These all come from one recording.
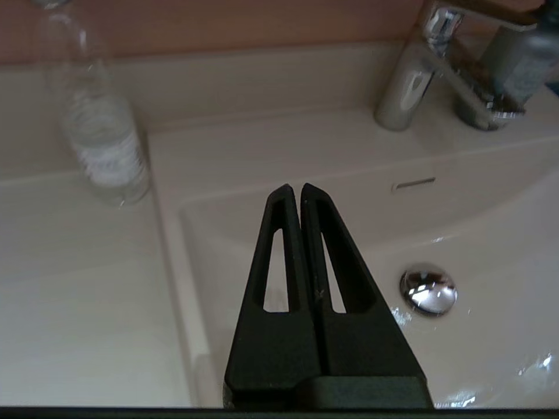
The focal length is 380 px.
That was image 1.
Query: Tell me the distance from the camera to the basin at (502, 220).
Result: 529 millimetres.
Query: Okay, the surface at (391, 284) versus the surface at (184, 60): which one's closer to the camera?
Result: The surface at (184, 60).
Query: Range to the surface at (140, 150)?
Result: 427 millimetres.
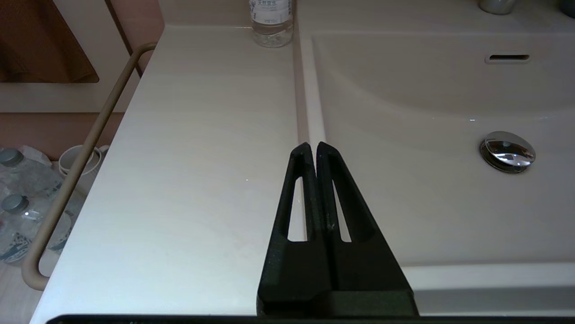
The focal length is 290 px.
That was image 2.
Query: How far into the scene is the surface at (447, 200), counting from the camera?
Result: 382 millimetres.
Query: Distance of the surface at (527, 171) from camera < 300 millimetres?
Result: No.
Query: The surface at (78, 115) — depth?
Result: 718 millimetres.
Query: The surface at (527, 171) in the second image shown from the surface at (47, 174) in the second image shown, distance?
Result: 907 millimetres.
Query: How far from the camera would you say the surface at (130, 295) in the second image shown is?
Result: 237 millimetres.
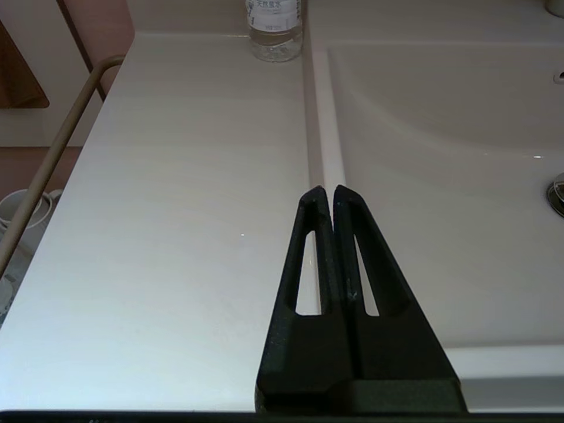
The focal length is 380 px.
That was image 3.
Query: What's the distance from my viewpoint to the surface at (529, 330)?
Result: 330 millimetres.
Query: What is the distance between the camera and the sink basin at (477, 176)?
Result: 449 millimetres.
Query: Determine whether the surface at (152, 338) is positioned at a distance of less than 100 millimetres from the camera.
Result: No.
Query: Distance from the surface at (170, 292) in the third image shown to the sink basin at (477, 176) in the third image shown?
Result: 373 millimetres.
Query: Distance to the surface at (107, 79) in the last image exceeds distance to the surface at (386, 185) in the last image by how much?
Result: 118 millimetres.
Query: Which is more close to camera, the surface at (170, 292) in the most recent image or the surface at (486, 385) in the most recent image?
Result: The surface at (486, 385) in the most recent image.
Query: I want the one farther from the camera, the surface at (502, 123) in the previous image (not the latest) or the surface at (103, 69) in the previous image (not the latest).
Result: The surface at (103, 69) in the previous image (not the latest).
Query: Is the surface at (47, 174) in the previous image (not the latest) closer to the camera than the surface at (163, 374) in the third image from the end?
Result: No.
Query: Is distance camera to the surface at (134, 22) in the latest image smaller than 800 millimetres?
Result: Yes.
